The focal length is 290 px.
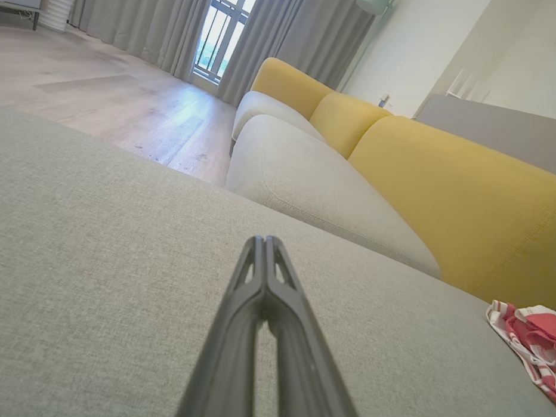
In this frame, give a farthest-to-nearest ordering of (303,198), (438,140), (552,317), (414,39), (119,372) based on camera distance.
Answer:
(414,39), (438,140), (303,198), (552,317), (119,372)

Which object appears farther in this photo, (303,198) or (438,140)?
(438,140)

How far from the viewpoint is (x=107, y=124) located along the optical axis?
4.371 ft

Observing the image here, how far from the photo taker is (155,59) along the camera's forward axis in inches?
126.80

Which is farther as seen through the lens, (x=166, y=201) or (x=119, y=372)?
(x=166, y=201)

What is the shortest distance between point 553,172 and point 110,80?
2391 mm

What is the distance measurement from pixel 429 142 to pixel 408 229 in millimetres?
476

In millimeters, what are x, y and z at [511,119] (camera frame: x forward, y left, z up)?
(1216, -945, 361)

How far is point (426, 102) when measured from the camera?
1.817 m

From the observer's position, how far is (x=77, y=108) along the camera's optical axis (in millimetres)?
1307

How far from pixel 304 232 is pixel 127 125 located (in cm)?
137.0

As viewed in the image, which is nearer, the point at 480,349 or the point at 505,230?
the point at 480,349

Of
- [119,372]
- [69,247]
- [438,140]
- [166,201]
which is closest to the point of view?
[119,372]

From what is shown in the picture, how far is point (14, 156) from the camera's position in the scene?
0.256 meters

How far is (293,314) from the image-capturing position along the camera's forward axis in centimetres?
7.0

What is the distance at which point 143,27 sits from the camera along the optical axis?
3.078 meters

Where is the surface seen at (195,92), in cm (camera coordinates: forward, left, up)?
(303.7, 86.1, 121.0)

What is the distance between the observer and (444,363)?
292 millimetres

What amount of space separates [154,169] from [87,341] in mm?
268

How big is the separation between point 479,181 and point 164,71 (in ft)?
11.069

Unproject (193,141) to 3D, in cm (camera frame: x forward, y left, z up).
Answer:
(172.3, 50.1, 40.0)

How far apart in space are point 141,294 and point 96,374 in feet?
0.192

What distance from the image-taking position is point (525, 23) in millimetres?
1673
